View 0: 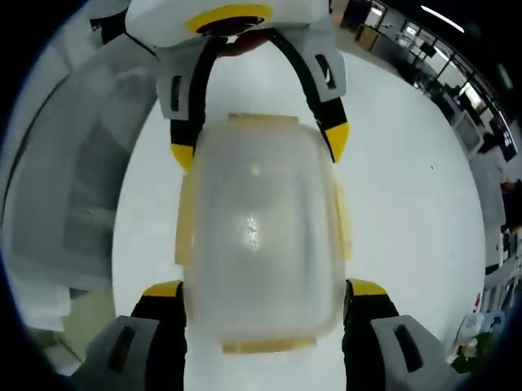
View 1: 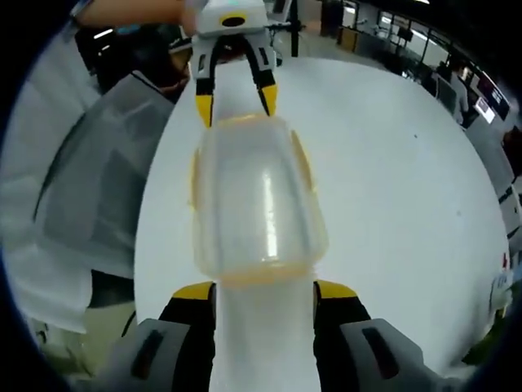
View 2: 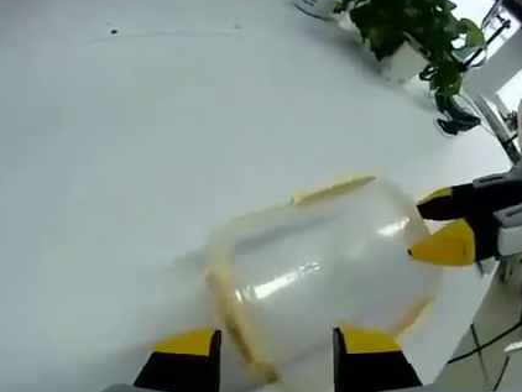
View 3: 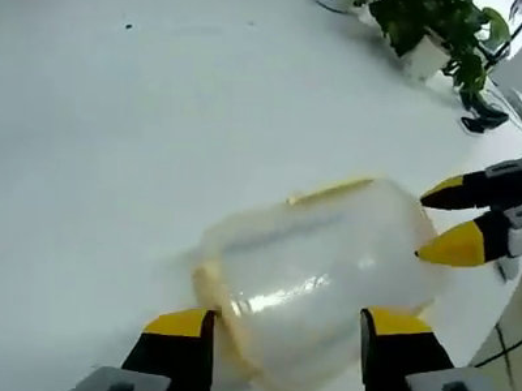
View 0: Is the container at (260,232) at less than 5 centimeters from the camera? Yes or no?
no

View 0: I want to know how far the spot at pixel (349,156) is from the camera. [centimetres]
approx. 22.4 centimeters

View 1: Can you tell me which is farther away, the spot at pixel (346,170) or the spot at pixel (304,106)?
the spot at pixel (304,106)

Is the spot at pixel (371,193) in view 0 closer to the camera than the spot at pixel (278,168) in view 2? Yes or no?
yes

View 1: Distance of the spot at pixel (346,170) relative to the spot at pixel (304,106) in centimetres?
approx. 18.0 centimeters

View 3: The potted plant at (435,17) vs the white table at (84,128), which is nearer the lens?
the white table

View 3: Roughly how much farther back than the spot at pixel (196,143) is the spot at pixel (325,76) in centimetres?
approx. 13.2 centimeters

